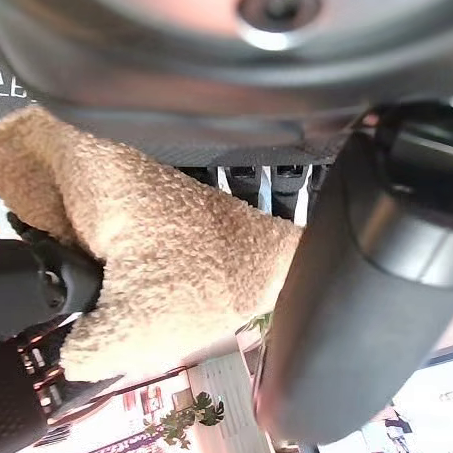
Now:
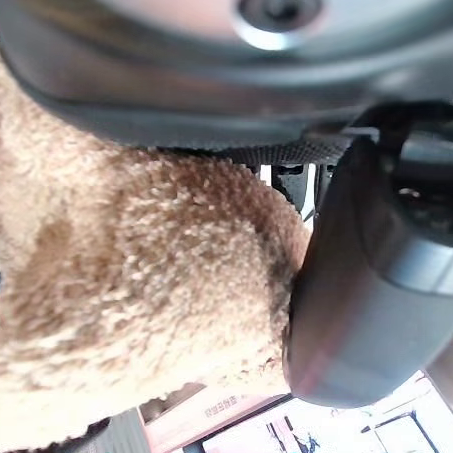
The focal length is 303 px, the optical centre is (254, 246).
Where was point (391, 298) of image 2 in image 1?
on the gripper
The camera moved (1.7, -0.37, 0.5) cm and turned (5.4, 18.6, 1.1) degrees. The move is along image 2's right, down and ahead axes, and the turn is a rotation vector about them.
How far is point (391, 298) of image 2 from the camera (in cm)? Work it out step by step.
Match in image 1: it moves with the camera, so can't triangulate
Depth ≈ 6.0 cm
